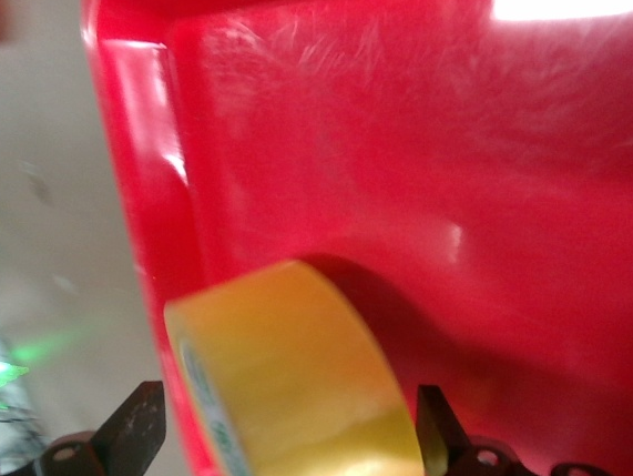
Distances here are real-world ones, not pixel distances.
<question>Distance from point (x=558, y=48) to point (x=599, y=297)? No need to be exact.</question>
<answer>around 0.07 metres</answer>
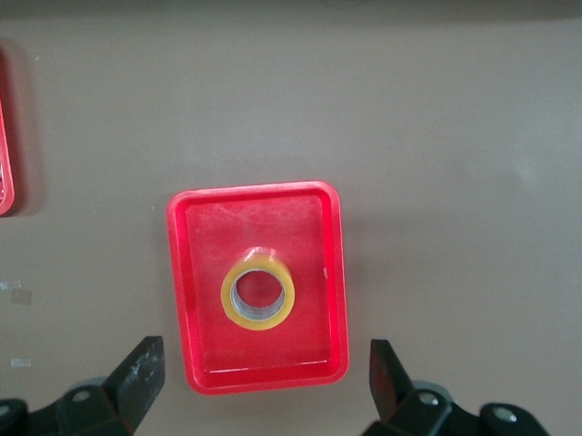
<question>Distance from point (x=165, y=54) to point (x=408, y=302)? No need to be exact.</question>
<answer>around 0.57 metres</answer>
